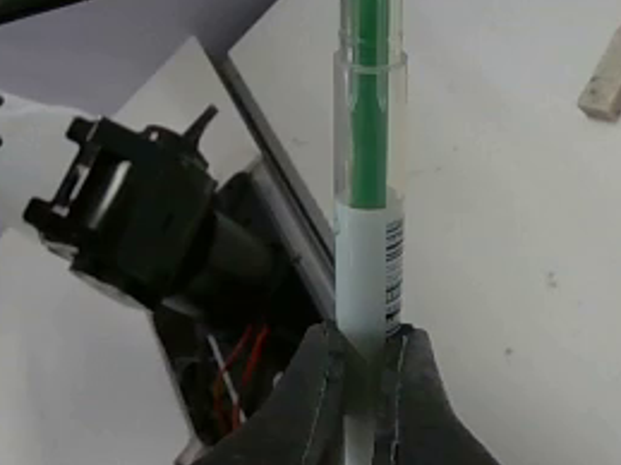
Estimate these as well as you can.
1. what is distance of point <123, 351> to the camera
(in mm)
663 millimeters.
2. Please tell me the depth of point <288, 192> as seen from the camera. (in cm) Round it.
62 centimeters.
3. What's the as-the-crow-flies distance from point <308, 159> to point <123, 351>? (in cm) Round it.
19 centimeters.
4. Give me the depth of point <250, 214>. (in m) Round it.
0.62 meters.
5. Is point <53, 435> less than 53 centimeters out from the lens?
No.
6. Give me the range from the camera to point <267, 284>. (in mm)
556 millimeters.
